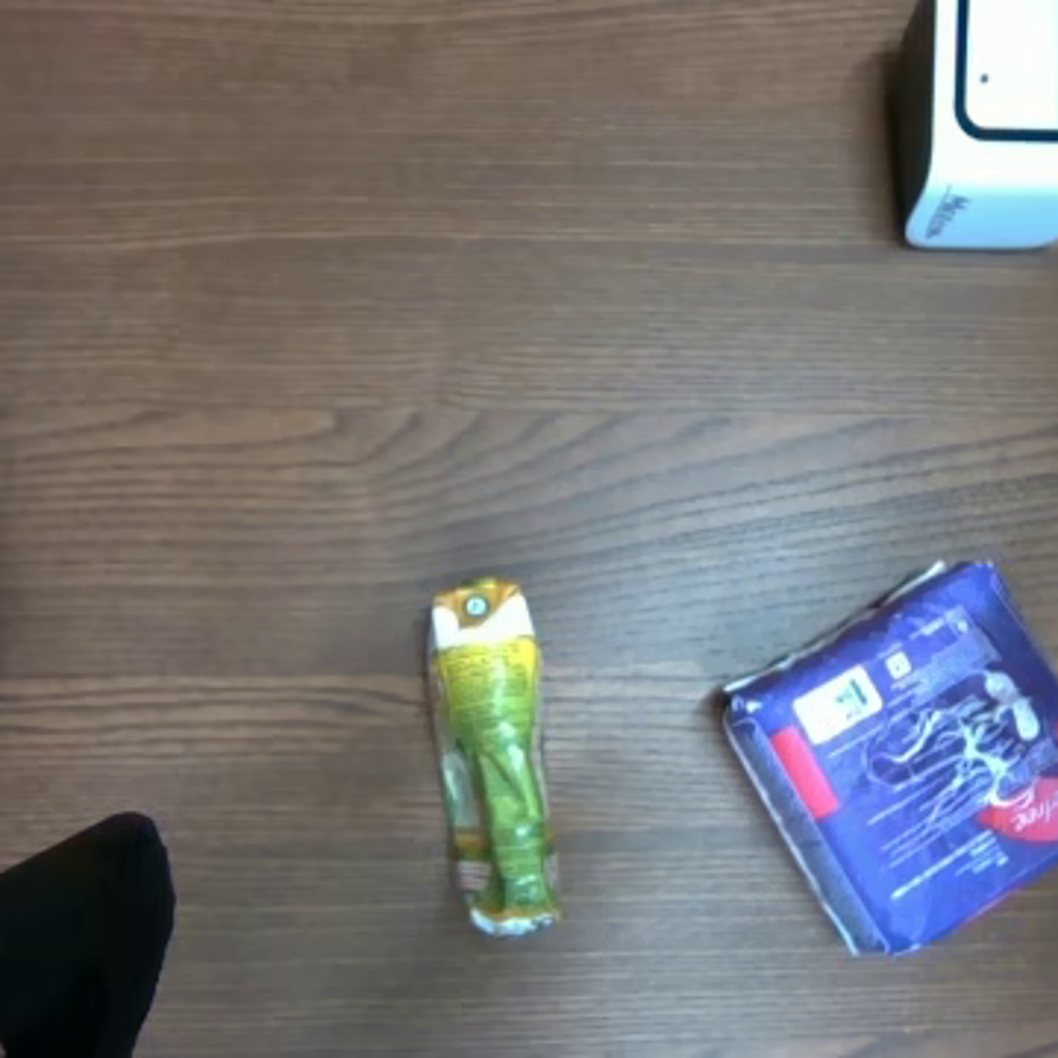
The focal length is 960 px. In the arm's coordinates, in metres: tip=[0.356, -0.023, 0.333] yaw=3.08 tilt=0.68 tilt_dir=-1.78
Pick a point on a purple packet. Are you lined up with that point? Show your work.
Purple packet: pixel (921, 753)
Spot straight below the gripper: (561, 767)
Offset right in the image ≈ 0.142 m
Offset up in the image ≈ 0.008 m
Image right, in the arm's axes = (cos(yaw), sin(yaw)) = (cos(3.08), sin(3.08)) = (-0.998, 0.062)
Image up, in the arm's axes = (-sin(yaw), cos(yaw)) = (-0.062, -0.998)
Move = offset right × image right + offset up × image up = 0.142 × (-0.998, 0.062) + 0.008 × (-0.062, -0.998) = (-0.142, 0.001) m
Target = tip + move = (0.356, -0.023) + (-0.142, 0.001) = (0.214, -0.022) m
Distance to move = √((-0.142)² + 0.001²) = 0.142 m
Lined up (within 0.02 m)? 0.142 ≥ 0.02, so no
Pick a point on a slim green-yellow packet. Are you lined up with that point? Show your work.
Slim green-yellow packet: pixel (483, 645)
Spot straight below the gripper: (561, 767)
Offset right in the image ≈ -0.034 m
Offset up in the image ≈ 0.048 m
Image right, in the arm's axes = (cos(yaw), sin(yaw)) = (cos(3.08), sin(3.08)) = (-0.998, 0.062)
Image up, in the arm's axes = (-sin(yaw), cos(yaw)) = (-0.062, -0.998)
Move = offset right × image right + offset up × image up = -0.034 × (-0.998, 0.062) + 0.048 × (-0.062, -0.998) = (0.031, -0.050) m
Target = tip + move = (0.356, -0.023) + (0.031, -0.050) = (0.387, -0.073) m
Distance to move = √(0.031² + (-0.050)²) = 0.059 m
Lined up (within 0.02 m)? 0.059 ≥ 0.02, so no
